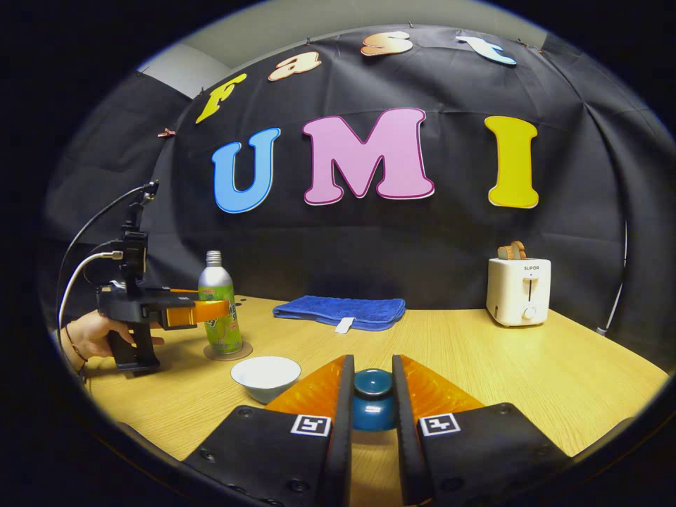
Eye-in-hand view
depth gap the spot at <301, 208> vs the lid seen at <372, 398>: 614 mm.
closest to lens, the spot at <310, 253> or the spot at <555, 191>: The spot at <555, 191>.
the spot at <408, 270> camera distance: 611 mm.
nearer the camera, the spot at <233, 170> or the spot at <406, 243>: The spot at <406, 243>.
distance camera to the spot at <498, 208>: 469 mm.
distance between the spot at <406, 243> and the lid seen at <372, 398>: 549 mm.
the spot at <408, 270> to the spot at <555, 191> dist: 513 mm.
